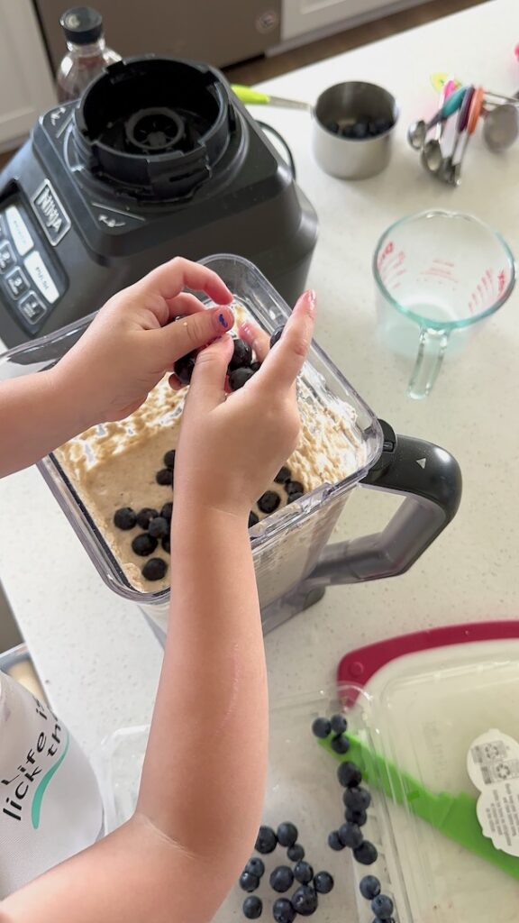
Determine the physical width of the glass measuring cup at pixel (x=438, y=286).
8.2 centimeters

